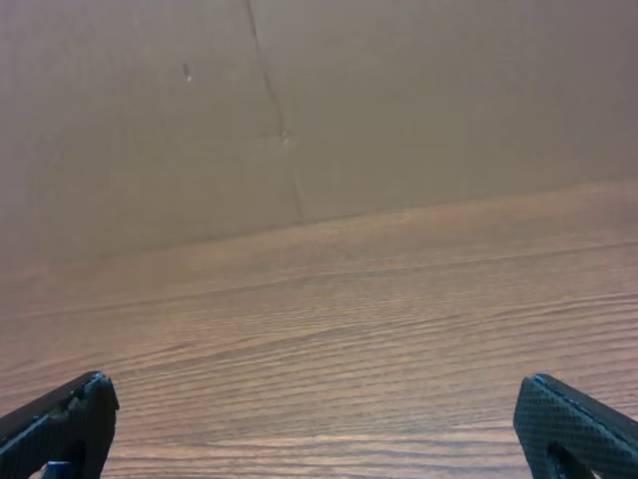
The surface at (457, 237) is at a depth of 52.4 centimeters.
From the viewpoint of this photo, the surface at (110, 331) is 48.7 centimeters away.
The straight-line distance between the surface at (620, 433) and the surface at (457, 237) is 47.4 centimeters.
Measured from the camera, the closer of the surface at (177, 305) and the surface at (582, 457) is the surface at (582, 457).
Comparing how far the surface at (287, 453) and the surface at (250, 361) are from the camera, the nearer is the surface at (287, 453).
